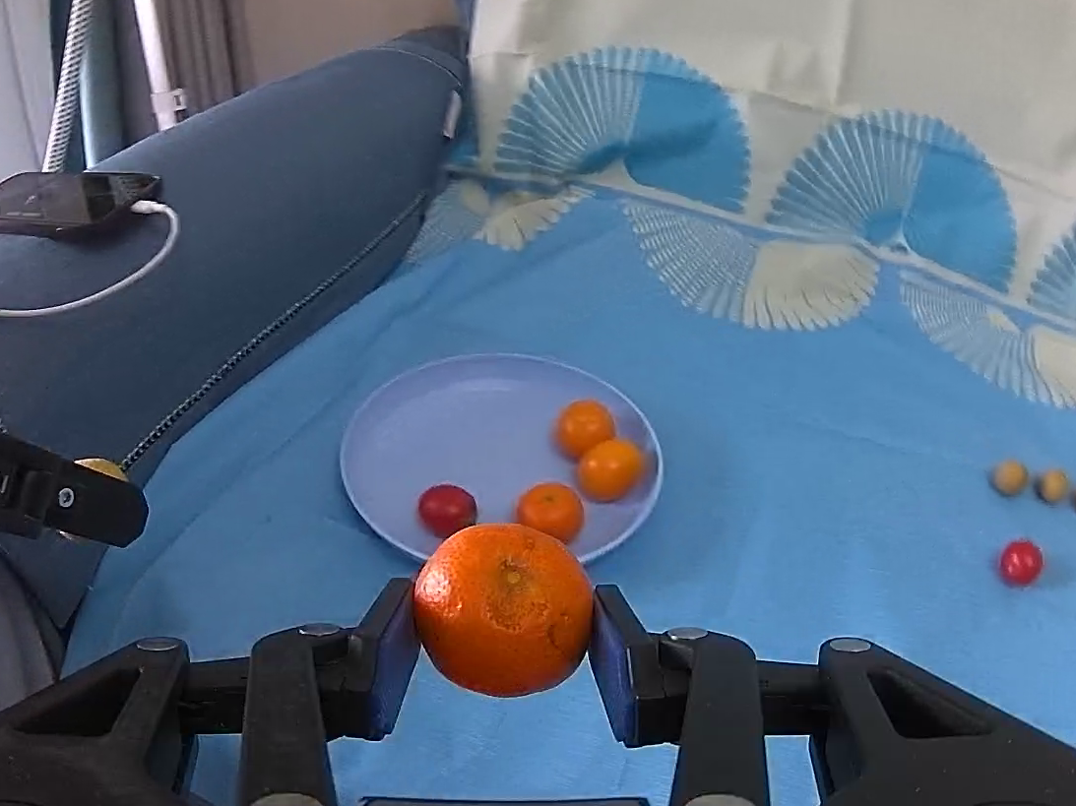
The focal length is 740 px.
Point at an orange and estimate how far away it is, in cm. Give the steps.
Location: (504, 603)
Edges: (503, 525), (503, 696)
Size in the image = 696 − 525 = 171 px
Real size ≈ 3.1 cm
Distance from the camera = focal length × real size / size in the image = 740 × 3.1 / 171 = 13.4 cm
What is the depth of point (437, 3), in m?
0.884
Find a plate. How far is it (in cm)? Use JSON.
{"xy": [472, 421], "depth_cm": 48.4}
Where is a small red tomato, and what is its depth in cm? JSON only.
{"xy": [450, 497], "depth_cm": 40.9}
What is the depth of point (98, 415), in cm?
38.0
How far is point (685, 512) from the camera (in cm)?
43.8
